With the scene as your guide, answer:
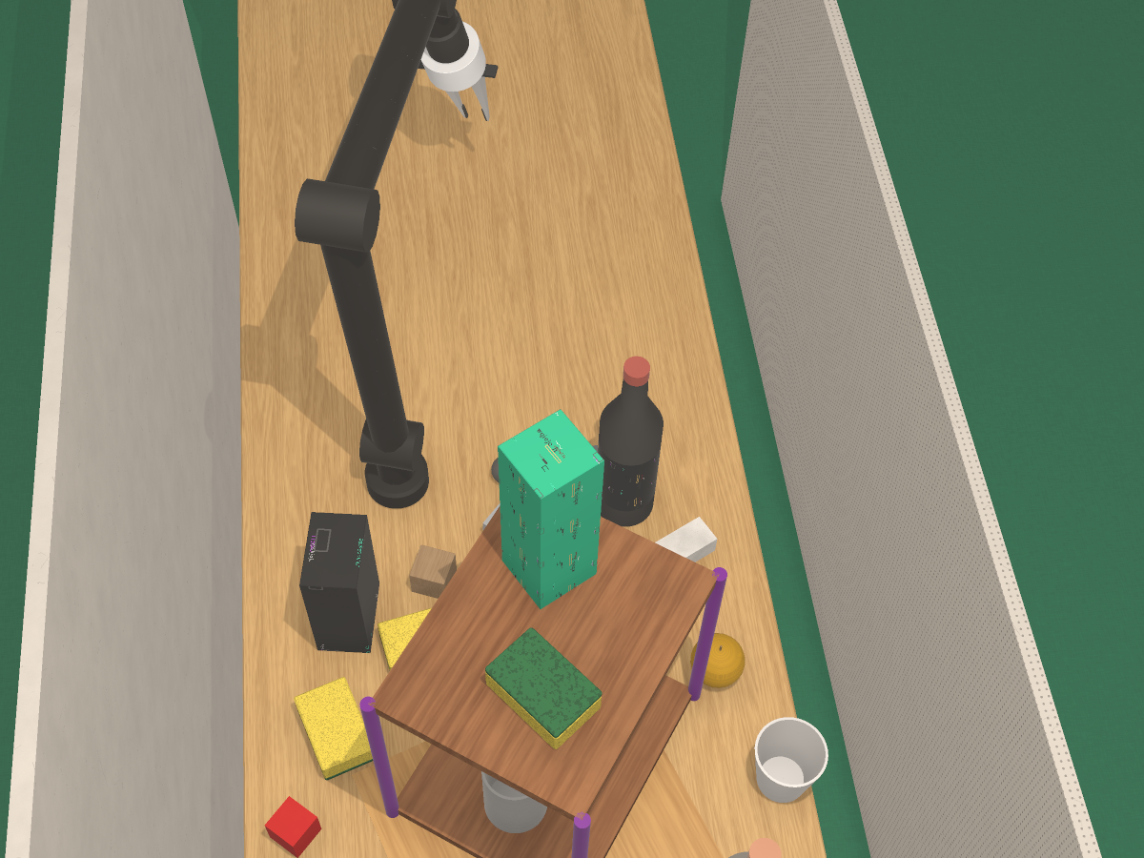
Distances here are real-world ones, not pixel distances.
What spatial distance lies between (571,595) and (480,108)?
3.422 feet

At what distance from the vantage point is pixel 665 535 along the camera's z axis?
6.449 ft

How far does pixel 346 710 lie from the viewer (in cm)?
179.1

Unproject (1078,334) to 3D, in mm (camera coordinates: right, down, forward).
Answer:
(1032, -193, 3142)

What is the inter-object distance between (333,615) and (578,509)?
46.9 cm

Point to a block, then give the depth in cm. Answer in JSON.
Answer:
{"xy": [690, 541], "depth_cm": 192.7}

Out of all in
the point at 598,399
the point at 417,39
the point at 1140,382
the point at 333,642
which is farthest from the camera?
the point at 1140,382

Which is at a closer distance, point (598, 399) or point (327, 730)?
point (327, 730)

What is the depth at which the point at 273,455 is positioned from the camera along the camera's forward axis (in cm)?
201.9

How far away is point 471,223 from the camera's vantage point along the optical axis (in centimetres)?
223.8

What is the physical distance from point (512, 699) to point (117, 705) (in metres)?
0.50

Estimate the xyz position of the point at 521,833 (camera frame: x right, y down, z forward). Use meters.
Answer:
(-0.056, 0.455, 1.736)

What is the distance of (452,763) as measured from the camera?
177.9cm

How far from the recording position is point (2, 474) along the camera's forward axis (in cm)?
291.4

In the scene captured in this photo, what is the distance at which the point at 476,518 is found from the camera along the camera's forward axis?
197.4cm

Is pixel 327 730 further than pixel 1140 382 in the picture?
No

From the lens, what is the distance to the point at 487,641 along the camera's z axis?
5.048 feet

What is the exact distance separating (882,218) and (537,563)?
3.030 feet
